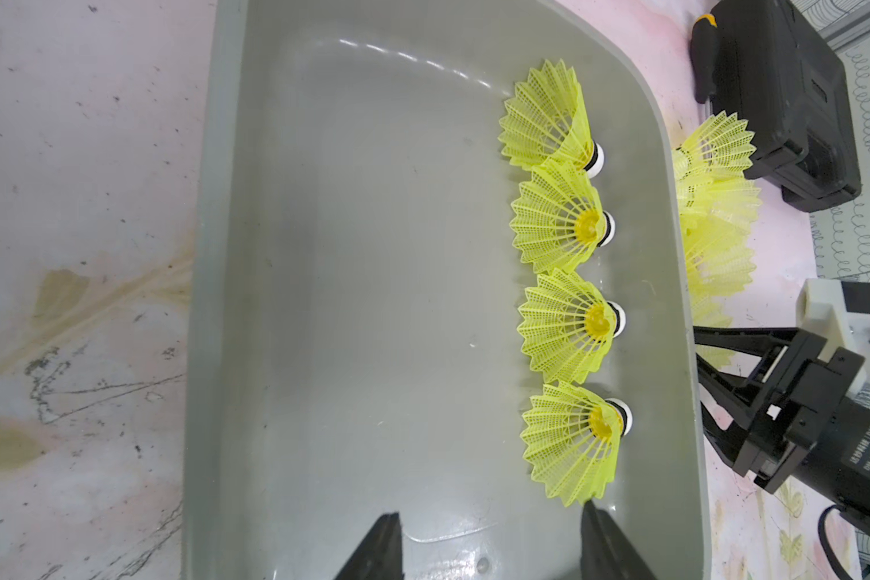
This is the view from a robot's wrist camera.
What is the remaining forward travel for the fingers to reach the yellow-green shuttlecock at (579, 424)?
13.8 cm
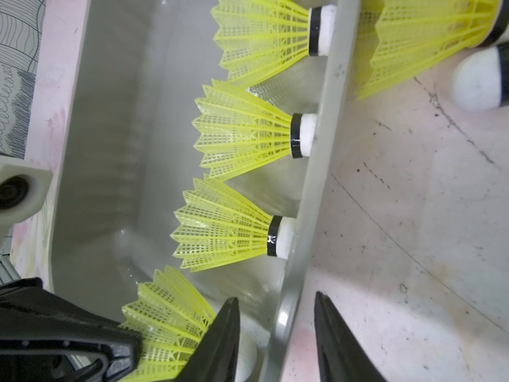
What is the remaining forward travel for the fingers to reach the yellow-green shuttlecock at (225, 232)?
4.3 cm
